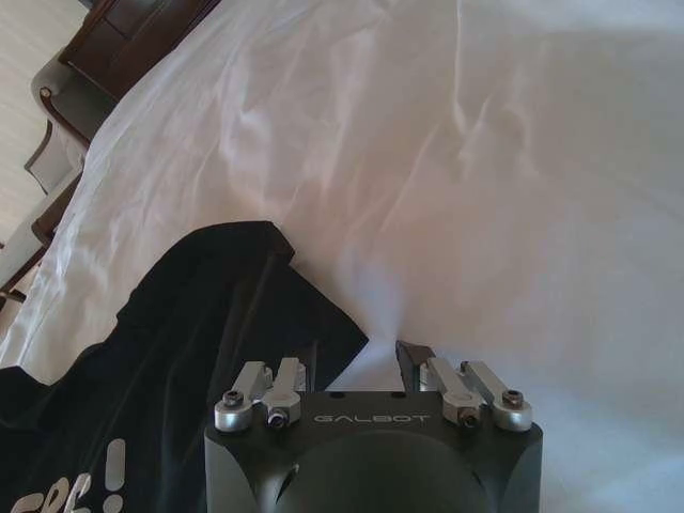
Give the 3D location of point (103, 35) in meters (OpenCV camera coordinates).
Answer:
(-1.389, -1.334, 2.474)

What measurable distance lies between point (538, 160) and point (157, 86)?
1.089 m

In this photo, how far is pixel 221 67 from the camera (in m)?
0.735

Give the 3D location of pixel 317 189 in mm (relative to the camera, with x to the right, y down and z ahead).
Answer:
(-15, -58, 349)

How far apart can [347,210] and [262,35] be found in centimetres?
45.3

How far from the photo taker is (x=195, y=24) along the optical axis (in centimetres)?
251.1

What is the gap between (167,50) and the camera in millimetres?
2567

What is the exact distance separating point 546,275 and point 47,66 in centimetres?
314.2

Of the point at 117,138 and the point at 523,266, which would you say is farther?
the point at 117,138

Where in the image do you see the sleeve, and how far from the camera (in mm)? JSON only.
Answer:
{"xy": [213, 310], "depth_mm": 322}

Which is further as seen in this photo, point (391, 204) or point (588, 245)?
point (391, 204)

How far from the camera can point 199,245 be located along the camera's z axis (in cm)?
37.0

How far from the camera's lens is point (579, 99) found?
211 millimetres

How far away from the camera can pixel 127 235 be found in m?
0.612

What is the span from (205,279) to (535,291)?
0.263 meters

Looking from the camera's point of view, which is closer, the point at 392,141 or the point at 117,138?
the point at 392,141

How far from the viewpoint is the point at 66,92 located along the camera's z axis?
100.62 inches

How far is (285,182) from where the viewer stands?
1.291ft
